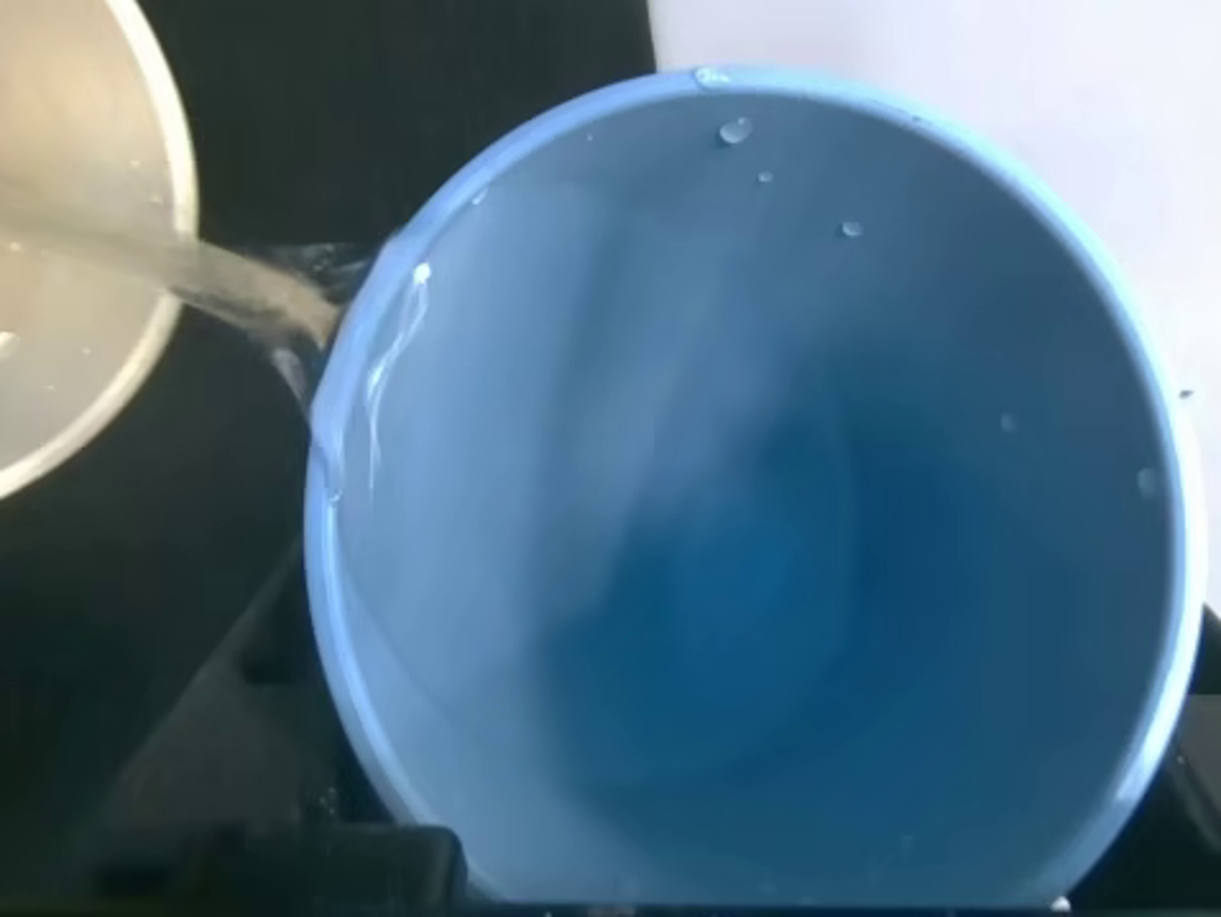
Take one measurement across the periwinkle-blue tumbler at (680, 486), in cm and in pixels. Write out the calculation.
Physical size ≈ 7.9 cm
Edge pixels: (307, 483), (1186, 491)
Size in the image = √((1186 - 307)² + (491 - 483)²) = 879 px
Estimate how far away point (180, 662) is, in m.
0.225
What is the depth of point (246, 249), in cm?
21.6
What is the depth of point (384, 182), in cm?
24.6
